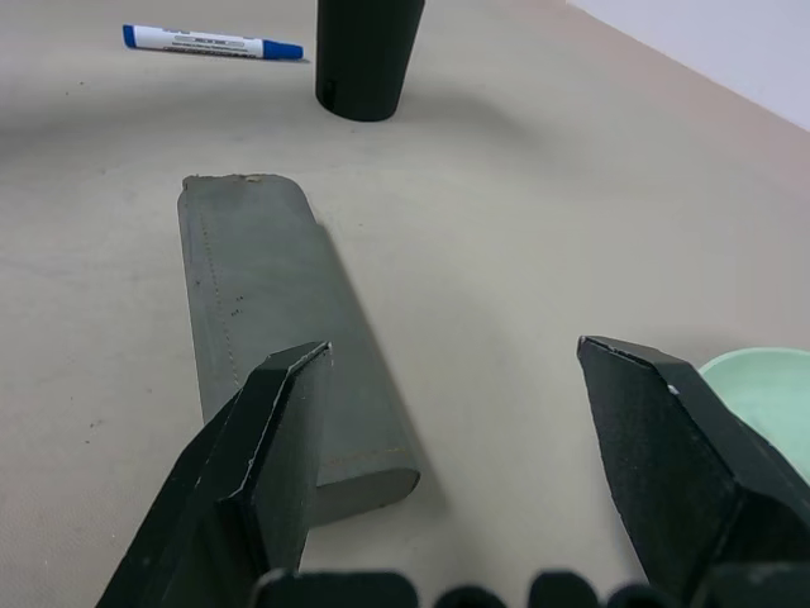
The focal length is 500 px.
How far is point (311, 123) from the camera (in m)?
0.32
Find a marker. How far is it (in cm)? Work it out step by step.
Pixel: (211, 42)
Opposite edges: (123, 36), (303, 54)
Size in pixels = sqrt((303 - 123)^2 + (54 - 36)^2) = 181 px
True size ≈ 12.2 cm
Depth = focal length * true size / size in pixels = 500 * 12.2 / 181 = 33.7 cm
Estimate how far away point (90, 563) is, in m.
0.13
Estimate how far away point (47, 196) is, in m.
0.23
